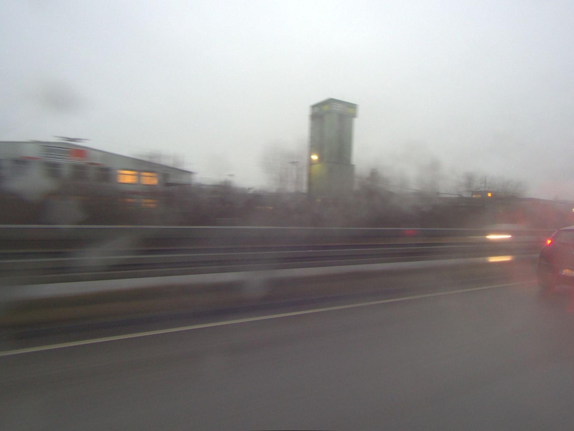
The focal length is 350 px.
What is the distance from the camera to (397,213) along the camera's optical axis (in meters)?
29.3

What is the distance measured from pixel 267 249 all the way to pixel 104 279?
8.57ft

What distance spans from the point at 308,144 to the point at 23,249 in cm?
2172

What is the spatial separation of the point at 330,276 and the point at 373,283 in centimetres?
93

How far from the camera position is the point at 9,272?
4.55 metres

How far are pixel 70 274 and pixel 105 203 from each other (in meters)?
14.1

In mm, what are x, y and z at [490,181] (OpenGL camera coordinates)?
(23279, 3699, -39792)

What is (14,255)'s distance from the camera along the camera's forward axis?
191 inches

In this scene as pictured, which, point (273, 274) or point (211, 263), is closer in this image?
point (211, 263)

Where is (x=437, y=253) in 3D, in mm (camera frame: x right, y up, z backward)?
(3701, -895, -8574)

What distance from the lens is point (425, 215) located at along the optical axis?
31.6m

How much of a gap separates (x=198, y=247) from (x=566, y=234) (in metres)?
6.51

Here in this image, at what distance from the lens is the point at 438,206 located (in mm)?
32003

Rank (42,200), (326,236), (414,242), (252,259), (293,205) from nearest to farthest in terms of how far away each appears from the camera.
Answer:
(252,259)
(326,236)
(414,242)
(42,200)
(293,205)

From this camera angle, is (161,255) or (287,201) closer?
(161,255)

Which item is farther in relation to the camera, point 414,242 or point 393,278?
point 414,242

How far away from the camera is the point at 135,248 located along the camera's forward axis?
19.8 feet

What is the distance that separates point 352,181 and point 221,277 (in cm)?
2401

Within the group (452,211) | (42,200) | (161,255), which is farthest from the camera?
(452,211)

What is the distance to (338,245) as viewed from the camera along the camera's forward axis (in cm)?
791

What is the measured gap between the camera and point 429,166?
100 feet

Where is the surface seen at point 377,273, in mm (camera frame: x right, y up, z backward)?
(2029, -1254, -7875)

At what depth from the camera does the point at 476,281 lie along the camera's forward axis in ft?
23.1
